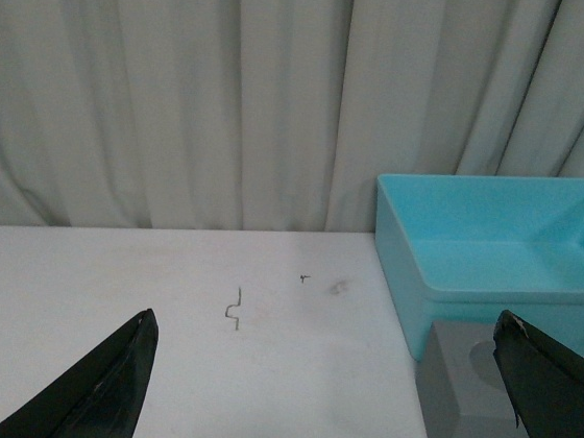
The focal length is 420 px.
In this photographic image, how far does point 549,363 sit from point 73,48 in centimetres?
51.7

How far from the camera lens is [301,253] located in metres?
0.56

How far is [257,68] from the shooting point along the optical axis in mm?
468

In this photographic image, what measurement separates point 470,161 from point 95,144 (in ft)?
1.58

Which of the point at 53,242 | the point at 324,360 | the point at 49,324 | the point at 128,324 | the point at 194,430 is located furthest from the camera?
the point at 53,242

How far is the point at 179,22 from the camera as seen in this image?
0.44m

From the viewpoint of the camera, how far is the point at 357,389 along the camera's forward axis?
15.03 inches

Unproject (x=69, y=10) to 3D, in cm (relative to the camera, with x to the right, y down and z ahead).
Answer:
(-23.5, -22.0, 43.2)

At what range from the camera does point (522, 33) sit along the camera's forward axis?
45.8 centimetres

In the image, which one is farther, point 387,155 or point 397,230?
point 387,155

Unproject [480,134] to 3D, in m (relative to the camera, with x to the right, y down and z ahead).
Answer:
(0.234, -0.106, 0.525)

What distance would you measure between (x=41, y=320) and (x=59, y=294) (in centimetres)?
4.3

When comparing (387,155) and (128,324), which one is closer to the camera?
(128,324)

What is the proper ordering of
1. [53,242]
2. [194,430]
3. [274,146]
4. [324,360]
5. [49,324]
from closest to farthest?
[194,430]
[324,360]
[49,324]
[274,146]
[53,242]

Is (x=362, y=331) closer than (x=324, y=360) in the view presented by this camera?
No

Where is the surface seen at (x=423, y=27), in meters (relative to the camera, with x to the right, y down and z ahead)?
(0.141, -0.205, 0.451)

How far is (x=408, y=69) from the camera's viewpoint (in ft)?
1.56

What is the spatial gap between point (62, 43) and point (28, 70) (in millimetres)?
56

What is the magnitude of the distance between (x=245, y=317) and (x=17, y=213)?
1.295ft

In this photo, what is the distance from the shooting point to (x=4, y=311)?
456 mm

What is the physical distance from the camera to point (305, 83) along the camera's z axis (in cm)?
48.4

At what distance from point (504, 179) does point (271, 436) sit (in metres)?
0.43

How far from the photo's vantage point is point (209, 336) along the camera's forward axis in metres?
0.43
